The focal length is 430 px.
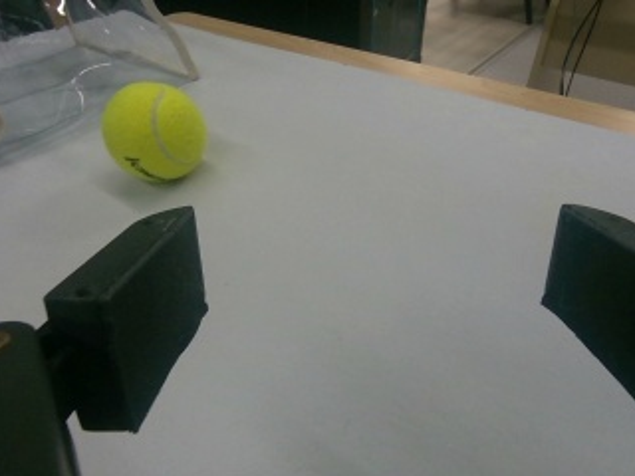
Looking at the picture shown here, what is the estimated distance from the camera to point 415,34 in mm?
1997

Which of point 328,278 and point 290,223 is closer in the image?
point 328,278

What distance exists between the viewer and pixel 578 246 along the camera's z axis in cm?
8.9

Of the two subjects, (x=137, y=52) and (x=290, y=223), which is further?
(x=137, y=52)

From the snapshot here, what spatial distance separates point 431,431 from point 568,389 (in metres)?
0.064

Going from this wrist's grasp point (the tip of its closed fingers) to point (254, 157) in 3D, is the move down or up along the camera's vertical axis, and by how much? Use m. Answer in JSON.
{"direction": "up", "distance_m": 0.068}

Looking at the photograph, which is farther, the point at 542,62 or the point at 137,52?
the point at 542,62

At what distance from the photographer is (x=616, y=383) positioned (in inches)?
7.10

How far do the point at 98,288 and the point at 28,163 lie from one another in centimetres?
33.9

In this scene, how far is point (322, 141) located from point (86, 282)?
0.295 metres

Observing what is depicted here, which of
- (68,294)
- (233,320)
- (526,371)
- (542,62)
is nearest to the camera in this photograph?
(68,294)

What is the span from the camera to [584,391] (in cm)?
17.9

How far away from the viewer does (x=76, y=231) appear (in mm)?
279

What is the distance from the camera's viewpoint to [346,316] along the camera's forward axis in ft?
0.714

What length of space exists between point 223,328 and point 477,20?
318.1cm

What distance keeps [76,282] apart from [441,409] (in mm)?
155

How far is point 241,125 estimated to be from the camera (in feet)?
1.242

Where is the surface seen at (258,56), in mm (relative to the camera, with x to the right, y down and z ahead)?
(-67, -209, 501)

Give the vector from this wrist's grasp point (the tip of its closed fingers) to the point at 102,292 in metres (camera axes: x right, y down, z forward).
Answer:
(-0.049, 0.002, -0.043)

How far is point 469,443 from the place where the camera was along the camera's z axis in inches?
6.59

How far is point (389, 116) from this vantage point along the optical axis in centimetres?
38.0

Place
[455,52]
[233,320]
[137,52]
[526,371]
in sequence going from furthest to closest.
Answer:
[455,52] > [137,52] > [233,320] > [526,371]

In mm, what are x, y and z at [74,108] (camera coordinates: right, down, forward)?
(-224, -121, 412)

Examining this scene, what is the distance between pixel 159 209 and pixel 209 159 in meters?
0.065

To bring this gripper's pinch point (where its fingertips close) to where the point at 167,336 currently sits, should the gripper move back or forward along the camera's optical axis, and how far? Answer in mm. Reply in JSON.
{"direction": "back", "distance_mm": 26}

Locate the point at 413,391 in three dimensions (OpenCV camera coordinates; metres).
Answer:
(0.042, 0.067, 0.185)

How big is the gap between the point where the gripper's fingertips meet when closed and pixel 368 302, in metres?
0.116
